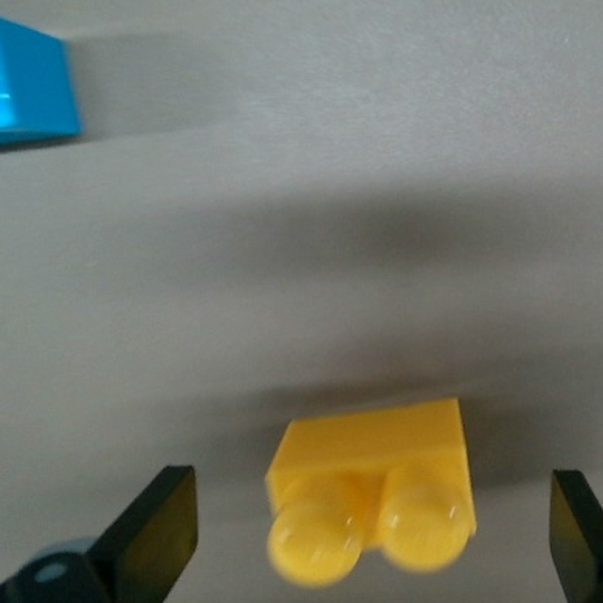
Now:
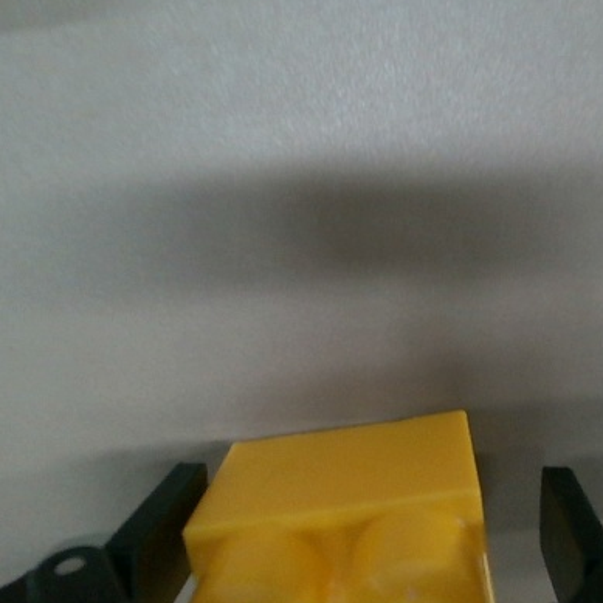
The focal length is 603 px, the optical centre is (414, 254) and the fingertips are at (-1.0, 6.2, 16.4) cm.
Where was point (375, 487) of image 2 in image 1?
[395, 446]
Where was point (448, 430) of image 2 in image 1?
[445, 411]
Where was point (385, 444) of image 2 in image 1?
[400, 419]
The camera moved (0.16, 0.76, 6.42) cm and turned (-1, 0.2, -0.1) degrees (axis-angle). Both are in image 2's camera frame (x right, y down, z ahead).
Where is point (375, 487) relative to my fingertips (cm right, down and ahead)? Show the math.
Match in image 1: (395, 446)
Lens distortion: small
Corrected for the turn = (395, 446) rotated by (1, -0.2, 0.1) degrees = (393, 434)
Disparity in y = 434 - 487 = -53 px
Pixels from centre = 434 - 254 = 180 px
Depth = (focal length * move down - pixels from centre * move ahead) / disparity = (603 * 0.76 - 180 * 6.42) / (-53) = (458.28 - 1155.6) / (-53) = -697.32 / (-53) = 13.2 cm
Right of the camera = (x - centre x) * depth / focal length = (375 - 414) * 13.2 / 603 = -0.9 cm
Down from the camera = (y - centre y) * depth / focal length = (487 - 254) * 13.2 / 603 = 5.1 cm
Offset = (right, down, depth) - fingertips = (-0.9, 5.1, 13.2) - (-1.0, 6.2, 16.4) = (0.1, -1.1, -3.2) cm
Between the fingers? maybe
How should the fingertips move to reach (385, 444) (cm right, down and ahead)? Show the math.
Match in image 1: (400, 419)
Lens distortion: small
Corrected for the turn = (400, 419) rotated by (1, -0.2, 0.1) degrees = (398, 408)
Disparity in y = 408 - 444 = -36 px
Pixels from centre = 408 - 254 = 154 px
Depth = (focal length * move down - pixels from centre * move ahead) / disparity = (603 * 0.76 - 154 * 6.42) / (-36) = (458.28 - 988.68) / (-36) = -530.4 / (-36) = 14.7 cm
Right of the camera = (x - centre x) * depth / focal length = (385 - 414) * 14.7 / 603 = -0.7 cm
Down from the camera = (y - centre y) * depth / focal length = (444 - 254) * 14.7 / 603 = 4.6 cm
Offset = (right, down, depth) - fingertips = (-0.7, 4.6, 14.7) - (-1.0, 6.2, 16.4) = (0.3, -1.6, -1.7) cm
Between the fingers? maybe
